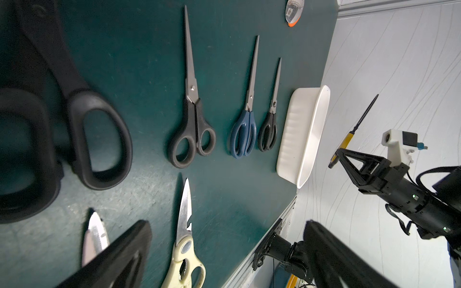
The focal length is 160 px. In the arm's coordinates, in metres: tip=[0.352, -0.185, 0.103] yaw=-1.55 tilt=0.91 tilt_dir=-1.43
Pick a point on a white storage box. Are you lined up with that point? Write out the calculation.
White storage box: pixel (308, 107)
Where the gripper would land if lowered vertically: (149, 173)
Offset right in the image ≈ 0.333 m
Offset up in the image ≈ 0.011 m
Image right, in the arm's axes = (cos(yaw), sin(yaw)) = (cos(-1.55), sin(-1.55)) = (0.021, -1.000)
Image up, in the arm's axes = (-sin(yaw), cos(yaw)) = (1.000, 0.021)
Move = offset right × image right + offset up × image up = 0.333 × (0.021, -1.000) + 0.011 × (1.000, 0.021) = (0.018, -0.333) m
Target = tip + move = (0.352, -0.185) + (0.018, -0.333) = (0.370, -0.518) m
Length of the move = √(0.018² + (-0.333)²) = 0.333 m
Lined up (within 0.02 m)? 0.333 ≥ 0.02, so no
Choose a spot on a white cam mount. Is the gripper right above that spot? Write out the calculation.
White cam mount: pixel (401, 141)
Where the gripper would land if lowered vertically: (149, 173)
Offset right in the image ≈ 0.416 m
Offset up in the image ≈ -0.049 m, after correcting for the viewing angle (in raw pixels, the point is above the landing spot)
Image right, in the arm's axes = (cos(yaw), sin(yaw)) = (cos(-1.55), sin(-1.55)) = (0.021, -1.000)
Image up, in the arm's axes = (-sin(yaw), cos(yaw)) = (1.000, 0.021)
Move = offset right × image right + offset up × image up = 0.416 × (0.021, -1.000) + (-0.049) × (1.000, 0.021) = (-0.040, -0.417) m
Target = tip + move = (0.352, -0.185) + (-0.040, -0.417) = (0.312, -0.602) m
Length of the move = √((-0.040)² + (-0.417)²) = 0.419 m
Lined up (within 0.02 m)? 0.419 ≥ 0.02, so no
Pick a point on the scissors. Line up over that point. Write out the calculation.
Scissors: pixel (244, 129)
Where the gripper would land if lowered vertically: (149, 173)
Offset right in the image ≈ 0.143 m
Offset up in the image ≈ 0.004 m
Image right, in the arm's axes = (cos(yaw), sin(yaw)) = (cos(-1.55), sin(-1.55)) = (0.021, -1.000)
Image up, in the arm's axes = (-sin(yaw), cos(yaw)) = (1.000, 0.021)
Move = offset right × image right + offset up × image up = 0.143 × (0.021, -1.000) + 0.004 × (1.000, 0.021) = (0.007, -0.143) m
Target = tip + move = (0.352, -0.185) + (0.007, -0.143) = (0.359, -0.328) m
Length of the move = √(0.007² + (-0.143)²) = 0.143 m
Lined up before moving (within 0.02 m)? 0.143 ≥ 0.02, so no
